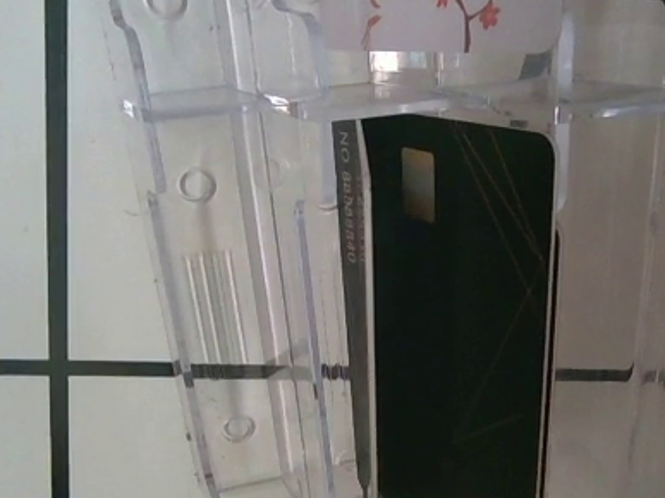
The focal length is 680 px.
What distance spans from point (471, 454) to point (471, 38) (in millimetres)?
55

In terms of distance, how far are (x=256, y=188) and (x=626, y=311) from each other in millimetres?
108

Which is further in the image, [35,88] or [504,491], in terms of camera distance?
[35,88]

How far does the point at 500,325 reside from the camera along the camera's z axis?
88 mm

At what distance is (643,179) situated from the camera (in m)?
0.172

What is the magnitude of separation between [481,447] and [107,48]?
0.103 meters

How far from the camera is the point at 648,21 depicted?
0.160 m

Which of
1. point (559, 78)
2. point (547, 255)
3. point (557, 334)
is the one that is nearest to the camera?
point (547, 255)

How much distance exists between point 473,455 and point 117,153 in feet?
0.311

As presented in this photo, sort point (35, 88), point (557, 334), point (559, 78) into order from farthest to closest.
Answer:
1. point (557, 334)
2. point (559, 78)
3. point (35, 88)

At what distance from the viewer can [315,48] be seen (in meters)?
0.144

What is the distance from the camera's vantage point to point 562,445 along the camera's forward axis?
193 millimetres

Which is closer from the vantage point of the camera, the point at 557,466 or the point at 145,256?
the point at 145,256

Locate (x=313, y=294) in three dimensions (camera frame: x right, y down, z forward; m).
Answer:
(-0.004, 0.011, 0.161)

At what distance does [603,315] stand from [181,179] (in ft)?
0.384

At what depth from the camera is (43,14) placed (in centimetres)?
13.3

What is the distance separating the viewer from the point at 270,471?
173mm

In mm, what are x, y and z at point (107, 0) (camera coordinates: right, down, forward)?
(-43, -47, 134)

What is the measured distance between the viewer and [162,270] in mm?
152

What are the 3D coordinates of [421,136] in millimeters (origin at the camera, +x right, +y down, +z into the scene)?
(12, -14, 88)

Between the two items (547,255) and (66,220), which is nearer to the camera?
(547,255)

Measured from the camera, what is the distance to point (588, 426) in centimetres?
19.4

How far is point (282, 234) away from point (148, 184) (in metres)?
0.031
